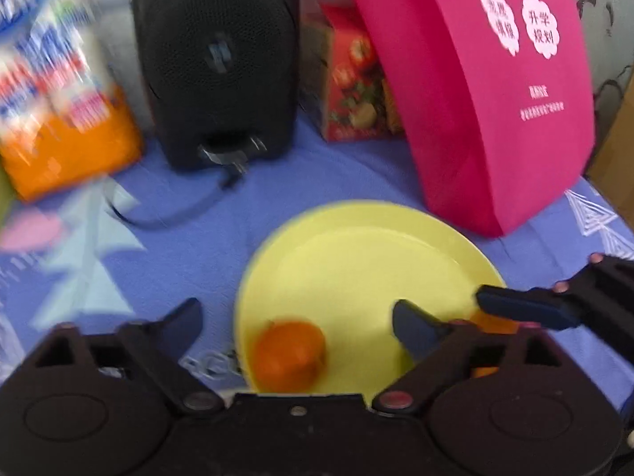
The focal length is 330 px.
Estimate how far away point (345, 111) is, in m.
0.301
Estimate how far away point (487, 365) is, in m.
0.077
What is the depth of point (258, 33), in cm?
21.5
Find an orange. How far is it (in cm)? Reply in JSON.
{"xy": [289, 354], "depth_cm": 15.5}
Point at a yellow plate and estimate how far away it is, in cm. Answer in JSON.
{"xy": [374, 250], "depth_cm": 23.6}
